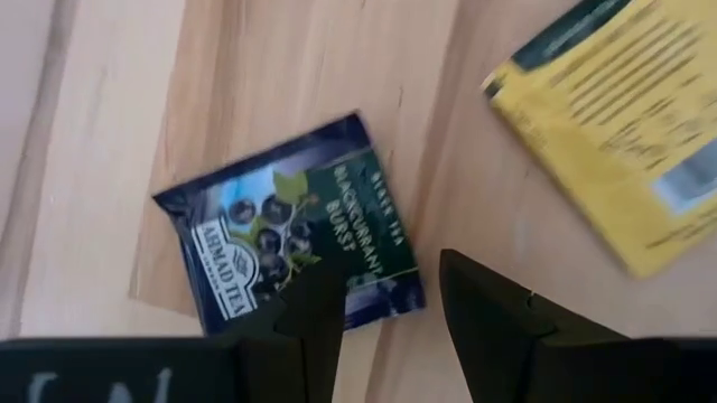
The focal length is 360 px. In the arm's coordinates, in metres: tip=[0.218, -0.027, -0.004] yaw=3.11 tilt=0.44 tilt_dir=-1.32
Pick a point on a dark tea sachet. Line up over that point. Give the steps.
Dark tea sachet: at (292, 208)
Spot straight below the gripper: (395, 267)
Gap right in the picture ≈ -0.032 m
Gap up in the picture ≈ 0.018 m
Picture right, in the arm's axes = (cos(yaw), sin(yaw)) = (cos(3.11), sin(3.11)) = (-1.000, 0.032)
Picture up, in the arm's axes = (-sin(yaw), cos(yaw)) = (-0.032, -1.000)
Move = gap right · picture right + gap up · picture up = -0.032 · (-1.000, 0.032) + 0.018 · (-0.032, -1.000) = (0.031, -0.019) m
Goal = tip + move = (0.218, -0.027) + (0.031, -0.019) = (0.249, -0.046) m
Distance to move = √(0.031² + (-0.019)²) = 0.036 m
Lined up to begin with (within 0.02 m)? 0.036 ≥ 0.02, so no
